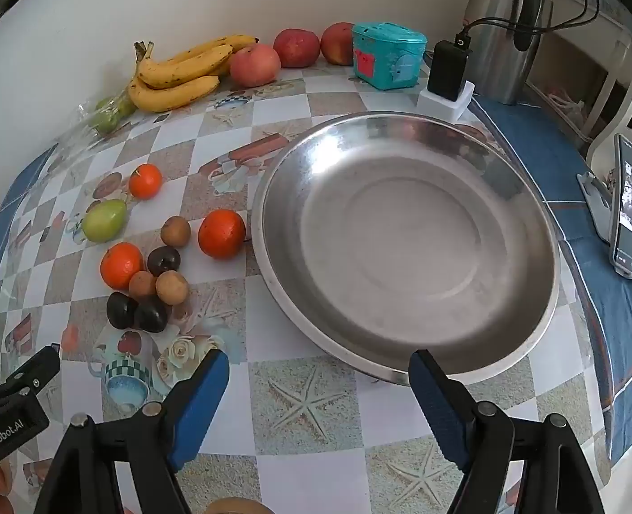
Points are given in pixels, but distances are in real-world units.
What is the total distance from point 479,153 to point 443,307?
0.15 meters

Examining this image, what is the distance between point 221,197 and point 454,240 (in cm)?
20.1

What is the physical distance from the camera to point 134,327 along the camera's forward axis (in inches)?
7.05

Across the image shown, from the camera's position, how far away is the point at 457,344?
6.20 inches

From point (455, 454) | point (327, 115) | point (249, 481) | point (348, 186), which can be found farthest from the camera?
point (327, 115)

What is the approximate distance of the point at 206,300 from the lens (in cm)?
18.8

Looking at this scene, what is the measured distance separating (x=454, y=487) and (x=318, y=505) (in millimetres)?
89

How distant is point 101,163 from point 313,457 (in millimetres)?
440

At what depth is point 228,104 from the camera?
1.034ft

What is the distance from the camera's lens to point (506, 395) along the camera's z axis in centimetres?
13.9

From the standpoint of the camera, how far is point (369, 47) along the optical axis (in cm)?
26.8

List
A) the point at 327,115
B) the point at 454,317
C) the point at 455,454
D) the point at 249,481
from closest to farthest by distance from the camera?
1. the point at 455,454
2. the point at 249,481
3. the point at 454,317
4. the point at 327,115

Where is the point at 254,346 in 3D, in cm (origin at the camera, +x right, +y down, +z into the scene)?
(-4.0, 5.8, 16.9)

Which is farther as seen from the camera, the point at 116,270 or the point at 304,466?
the point at 116,270

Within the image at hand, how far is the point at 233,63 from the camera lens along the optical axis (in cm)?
30.6

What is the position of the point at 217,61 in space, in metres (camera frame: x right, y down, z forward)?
(-0.142, -0.288, 0.308)

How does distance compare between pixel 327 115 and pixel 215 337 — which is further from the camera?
pixel 327 115

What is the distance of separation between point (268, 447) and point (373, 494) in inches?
2.88

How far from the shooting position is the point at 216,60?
1.007 feet

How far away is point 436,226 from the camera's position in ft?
0.68

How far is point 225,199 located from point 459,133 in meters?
0.23

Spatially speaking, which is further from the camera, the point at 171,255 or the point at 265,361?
the point at 171,255

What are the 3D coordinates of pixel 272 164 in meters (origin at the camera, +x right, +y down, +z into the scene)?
(-0.034, -0.071, 0.202)
